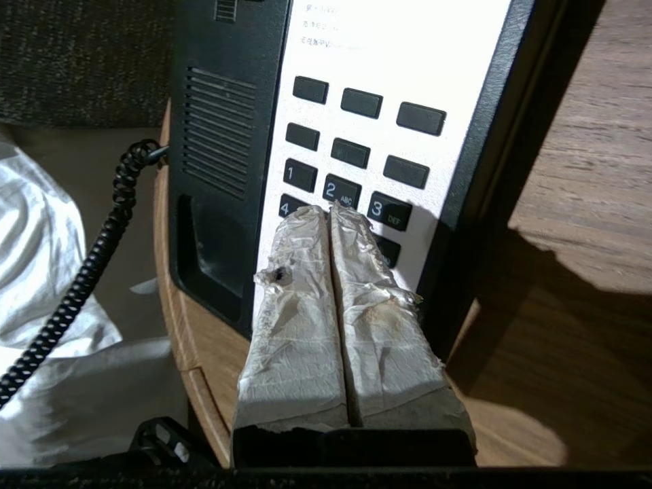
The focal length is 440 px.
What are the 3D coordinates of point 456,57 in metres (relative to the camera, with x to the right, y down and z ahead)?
(0.036, -0.052, 0.126)

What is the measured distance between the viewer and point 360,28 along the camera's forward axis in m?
0.142

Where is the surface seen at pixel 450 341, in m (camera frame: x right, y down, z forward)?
(0.049, 0.039, 0.181)

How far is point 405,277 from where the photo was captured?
147mm

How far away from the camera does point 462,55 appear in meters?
0.125

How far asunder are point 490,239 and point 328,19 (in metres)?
0.099

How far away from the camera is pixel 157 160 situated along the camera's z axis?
263 mm

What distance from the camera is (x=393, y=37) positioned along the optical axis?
0.136m

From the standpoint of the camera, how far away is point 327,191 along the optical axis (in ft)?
0.516

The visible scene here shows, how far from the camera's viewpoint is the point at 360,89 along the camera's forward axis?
145mm

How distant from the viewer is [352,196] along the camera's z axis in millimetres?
150

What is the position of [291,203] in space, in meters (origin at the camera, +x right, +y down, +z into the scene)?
(-0.014, -0.016, 0.170)

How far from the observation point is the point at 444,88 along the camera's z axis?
0.424ft

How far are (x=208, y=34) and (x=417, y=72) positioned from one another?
0.318 ft
